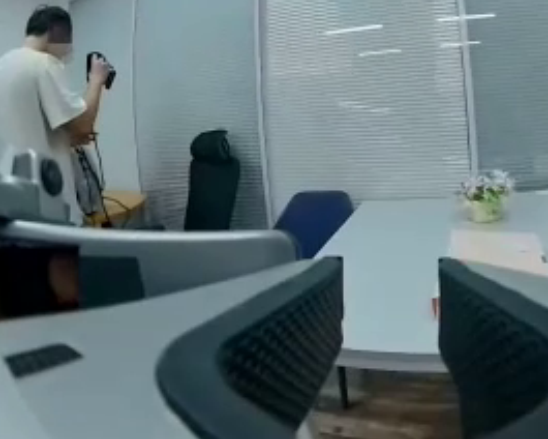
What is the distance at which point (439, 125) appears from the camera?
3.996ft

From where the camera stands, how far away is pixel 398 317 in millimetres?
617

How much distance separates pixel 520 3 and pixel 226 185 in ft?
5.516

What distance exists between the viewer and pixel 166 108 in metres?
2.001

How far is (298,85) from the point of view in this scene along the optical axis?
150.3 centimetres

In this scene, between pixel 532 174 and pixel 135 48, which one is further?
pixel 135 48

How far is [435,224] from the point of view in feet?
3.373

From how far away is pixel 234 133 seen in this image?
1773 millimetres

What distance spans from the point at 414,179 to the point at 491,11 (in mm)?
882

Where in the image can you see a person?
(44, 106)

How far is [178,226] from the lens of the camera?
2.202 meters

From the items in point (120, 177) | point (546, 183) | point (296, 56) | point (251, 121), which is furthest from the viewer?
point (120, 177)

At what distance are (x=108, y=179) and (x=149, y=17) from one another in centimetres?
123.0

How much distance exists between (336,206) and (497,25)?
1120 mm

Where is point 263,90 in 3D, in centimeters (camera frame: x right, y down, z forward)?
(-8.2, -67.0, 161.1)

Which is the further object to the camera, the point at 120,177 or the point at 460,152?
the point at 120,177

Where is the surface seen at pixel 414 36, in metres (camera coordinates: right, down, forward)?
(0.605, -0.812, 1.138)

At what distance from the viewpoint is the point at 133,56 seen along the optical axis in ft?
6.787

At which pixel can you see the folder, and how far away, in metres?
(499, 255), 0.609 metres
